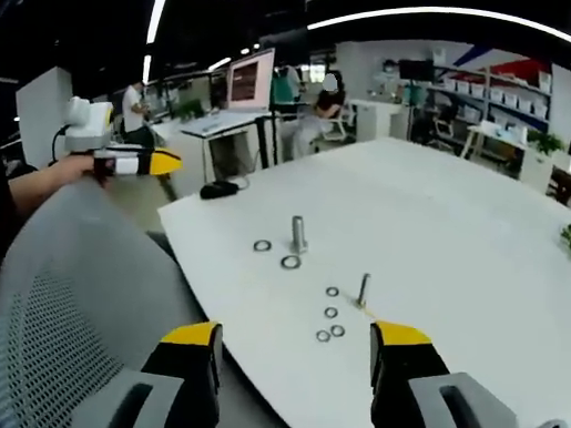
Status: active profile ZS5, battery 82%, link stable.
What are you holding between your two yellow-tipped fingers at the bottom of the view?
Nothing is held between them; they are open and empty.

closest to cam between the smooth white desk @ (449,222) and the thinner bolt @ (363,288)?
the thinner bolt

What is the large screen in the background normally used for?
Displaying a computer's output

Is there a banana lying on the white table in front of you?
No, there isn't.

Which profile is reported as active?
ZS5

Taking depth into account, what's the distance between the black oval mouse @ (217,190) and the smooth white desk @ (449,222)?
0.598 m

